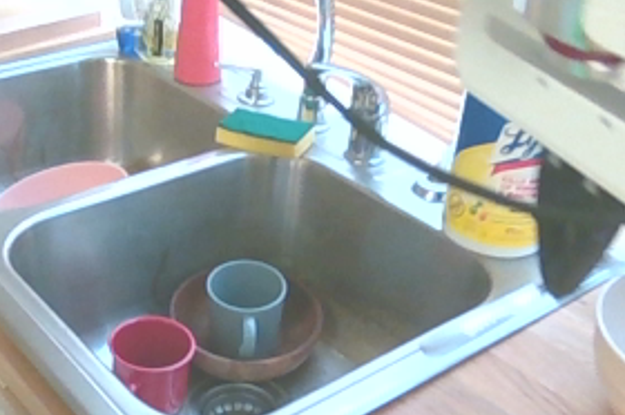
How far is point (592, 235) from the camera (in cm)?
45.4
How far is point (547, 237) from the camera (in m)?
0.489
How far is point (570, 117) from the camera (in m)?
0.425
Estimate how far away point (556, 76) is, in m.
0.425
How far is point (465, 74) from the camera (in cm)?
49.7
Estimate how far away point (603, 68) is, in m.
0.383
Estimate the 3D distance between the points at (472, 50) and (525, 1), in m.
0.090
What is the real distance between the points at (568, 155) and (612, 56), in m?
0.076
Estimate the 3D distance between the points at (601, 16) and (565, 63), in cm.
6.6
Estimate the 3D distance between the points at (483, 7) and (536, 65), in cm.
4.8
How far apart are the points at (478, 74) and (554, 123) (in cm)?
6.3
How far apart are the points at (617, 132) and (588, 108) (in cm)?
2.0
